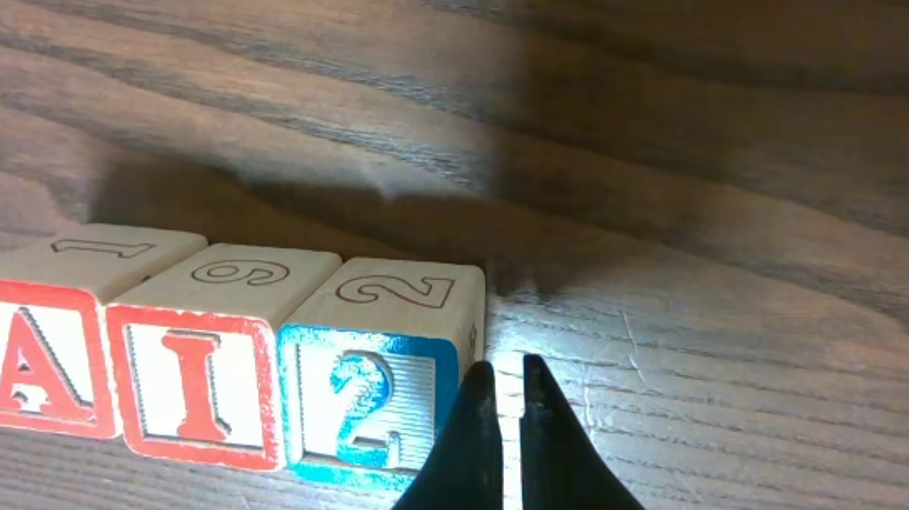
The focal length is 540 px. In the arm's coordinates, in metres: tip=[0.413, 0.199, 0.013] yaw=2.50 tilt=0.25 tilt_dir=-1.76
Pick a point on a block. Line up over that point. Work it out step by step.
Block: pixel (195, 320)
Where the gripper would land: (504, 351)
Gap right in the image: about -0.047 m
Gap up in the image: about 0.018 m
Image right, in the arm's axes = (cos(yaw), sin(yaw)) = (cos(2.50), sin(2.50)) = (-0.801, 0.598)
Image up, in the arm's axes = (-sin(yaw), cos(yaw)) = (-0.598, -0.801)
Move = gap right * image right + gap up * image up = -0.047 * (-0.801, 0.598) + 0.018 * (-0.598, -0.801) = (0.027, -0.043) m
New position = tip + move = (0.413, 0.199) + (0.027, -0.043) = (0.440, 0.156) m
Length of the move = sqrt(0.027^2 + (-0.043)^2) = 0.051 m
Already lined up (within 0.02 m)? 0.051 >= 0.02, so no
